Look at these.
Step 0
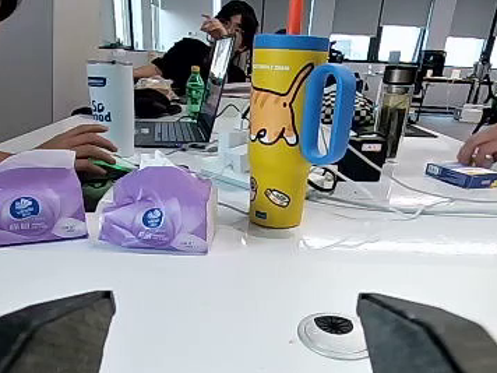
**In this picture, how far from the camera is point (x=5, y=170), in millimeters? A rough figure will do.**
447 millimetres

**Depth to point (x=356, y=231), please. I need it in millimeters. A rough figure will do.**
540 millimetres

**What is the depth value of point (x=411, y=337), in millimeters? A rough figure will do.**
71 millimetres

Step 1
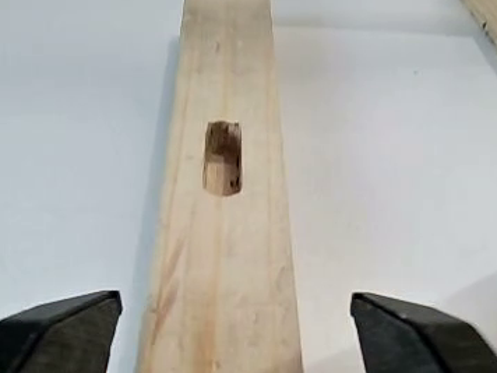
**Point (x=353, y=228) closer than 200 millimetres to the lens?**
yes

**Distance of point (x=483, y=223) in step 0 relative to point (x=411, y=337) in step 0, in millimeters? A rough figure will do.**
604 millimetres

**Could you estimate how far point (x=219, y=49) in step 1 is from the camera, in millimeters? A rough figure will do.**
165 millimetres

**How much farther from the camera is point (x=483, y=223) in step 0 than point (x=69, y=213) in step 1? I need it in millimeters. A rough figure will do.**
459 millimetres

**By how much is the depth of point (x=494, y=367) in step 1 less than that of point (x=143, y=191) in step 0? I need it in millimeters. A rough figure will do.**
393 millimetres

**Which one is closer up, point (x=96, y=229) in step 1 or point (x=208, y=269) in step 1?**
point (x=208, y=269) in step 1

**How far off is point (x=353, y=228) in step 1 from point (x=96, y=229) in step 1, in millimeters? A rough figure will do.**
84 millimetres

